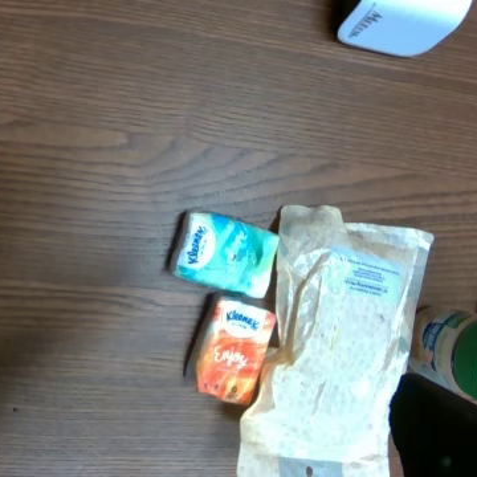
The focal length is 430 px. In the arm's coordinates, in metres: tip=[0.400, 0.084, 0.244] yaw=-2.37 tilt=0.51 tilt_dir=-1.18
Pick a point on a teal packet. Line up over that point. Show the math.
Teal packet: pixel (225, 251)
Going straight down, the gripper lands at: (116, 287)
Offset right in the picture ≈ 0.080 m
Offset up in the picture ≈ 0.029 m
Picture right, in the arm's axes = (cos(yaw), sin(yaw)) = (cos(-2.37), sin(-2.37)) = (-0.717, -0.697)
Picture up, in the arm's axes = (-sin(yaw), cos(yaw)) = (0.697, -0.717)
Move = offset right * picture right + offset up * picture up = 0.080 * (-0.717, -0.697) + 0.029 * (0.697, -0.717) = (-0.037, -0.077) m
New position = tip + move = (0.400, 0.084) + (-0.037, -0.077) = (0.363, 0.007) m
Distance to move = sqrt((-0.037)^2 + (-0.077)^2) = 0.085 m
Lined up before the move (within 0.02 m)? 0.085 >= 0.02, so no
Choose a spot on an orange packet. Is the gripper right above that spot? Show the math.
Orange packet: pixel (240, 323)
Going straight down, the gripper lands at: (116, 287)
Offset right in the picture ≈ 0.094 m
Offset up in the picture ≈ -0.027 m
Picture right, in the arm's axes = (cos(yaw), sin(yaw)) = (cos(-2.37), sin(-2.37)) = (-0.717, -0.697)
Picture up, in the arm's axes = (-sin(yaw), cos(yaw)) = (0.697, -0.717)
Move = offset right * picture right + offset up * picture up = 0.094 * (-0.717, -0.697) + (-0.027) * (0.697, -0.717) = (-0.086, -0.046) m
New position = tip + move = (0.400, 0.084) + (-0.086, -0.046) = (0.314, 0.038) m
Distance to move = sqrt((-0.086)^2 + (-0.046)^2) = 0.098 m
Lined up (within 0.02 m)? 0.098 >= 0.02, so no
